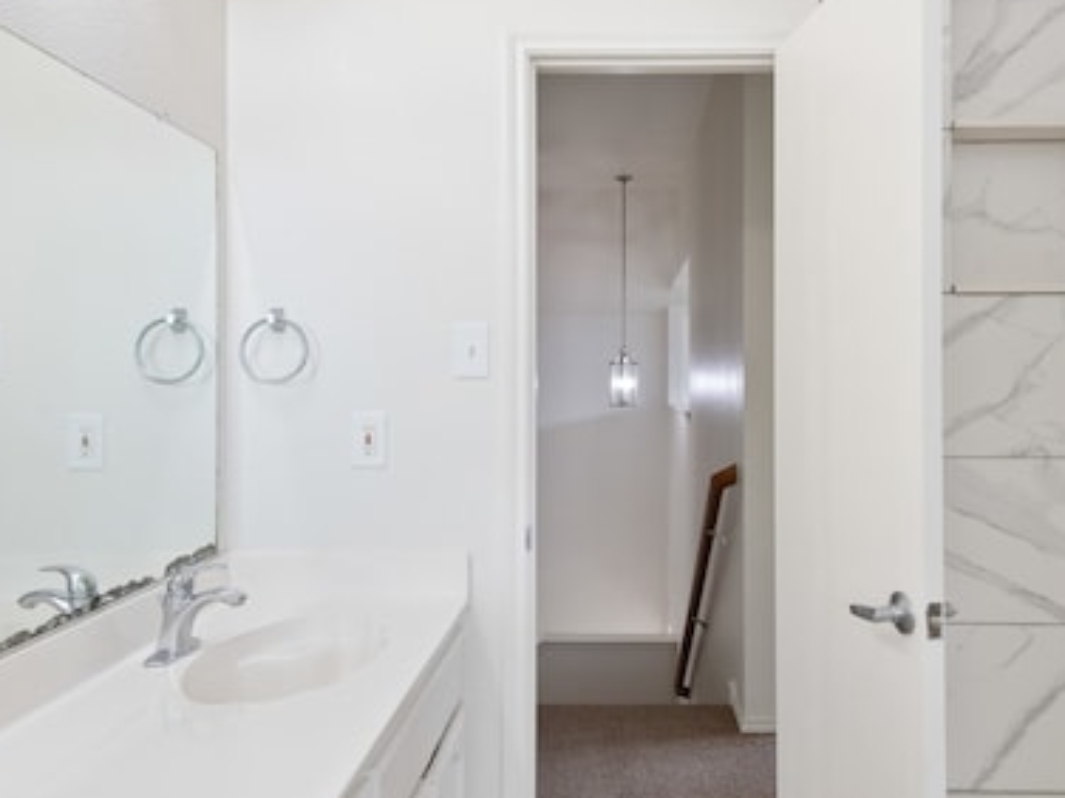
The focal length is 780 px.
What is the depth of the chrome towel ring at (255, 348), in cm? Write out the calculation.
Edges: (273, 307), (273, 386)
Physical span ≈ 18.2 cm
Span in the image = 386 − 307 = 79 px
Depth = focal length × physical span ÷ span in the image = 780 × 18.2 ÷ 79 = 179.7 cm
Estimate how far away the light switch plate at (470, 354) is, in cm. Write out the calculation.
Edges: (471, 321), (470, 379)
Physical span ≈ 13.4 cm
Span in the image = √((471 − 470)² + (379 − 321)²) = 58 px
Depth = focal length × physical span ÷ span in the image = 780 × 13.4 ÷ 58 = 180.2 cm
